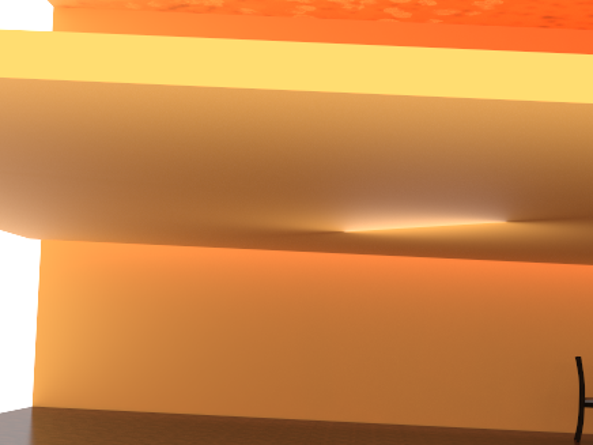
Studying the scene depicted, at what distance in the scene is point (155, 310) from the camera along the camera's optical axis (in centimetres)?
1261

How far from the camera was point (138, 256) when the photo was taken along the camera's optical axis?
12.7m

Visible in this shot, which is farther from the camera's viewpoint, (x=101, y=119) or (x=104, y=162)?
(x=104, y=162)

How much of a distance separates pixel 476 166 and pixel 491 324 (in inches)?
271

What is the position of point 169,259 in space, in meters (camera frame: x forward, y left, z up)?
(12.65, 1.32, -0.39)

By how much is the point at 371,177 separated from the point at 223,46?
2.23 meters

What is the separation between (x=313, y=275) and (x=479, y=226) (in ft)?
13.5

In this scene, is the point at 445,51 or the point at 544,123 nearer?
the point at 445,51

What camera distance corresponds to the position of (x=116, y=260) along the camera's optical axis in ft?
41.6

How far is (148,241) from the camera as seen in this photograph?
11.8 meters

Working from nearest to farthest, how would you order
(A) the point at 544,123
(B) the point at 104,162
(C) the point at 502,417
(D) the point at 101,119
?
(A) the point at 544,123 < (D) the point at 101,119 < (B) the point at 104,162 < (C) the point at 502,417

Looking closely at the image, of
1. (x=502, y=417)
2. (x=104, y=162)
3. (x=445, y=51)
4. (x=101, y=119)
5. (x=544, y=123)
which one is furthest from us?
(x=502, y=417)

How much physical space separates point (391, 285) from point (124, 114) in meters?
7.88

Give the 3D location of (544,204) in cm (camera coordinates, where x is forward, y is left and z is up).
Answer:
(713, -147, 10)

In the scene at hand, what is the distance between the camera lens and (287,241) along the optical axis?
35.9ft

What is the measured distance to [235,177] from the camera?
21.7 feet

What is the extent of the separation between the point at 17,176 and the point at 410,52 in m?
3.54

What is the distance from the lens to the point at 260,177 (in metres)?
6.57

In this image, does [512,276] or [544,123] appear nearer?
[544,123]

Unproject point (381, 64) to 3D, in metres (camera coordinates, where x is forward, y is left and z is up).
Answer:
(4.20, -0.29, 0.54)

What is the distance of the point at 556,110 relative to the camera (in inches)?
170

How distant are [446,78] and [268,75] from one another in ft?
2.01

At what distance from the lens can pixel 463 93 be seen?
417cm
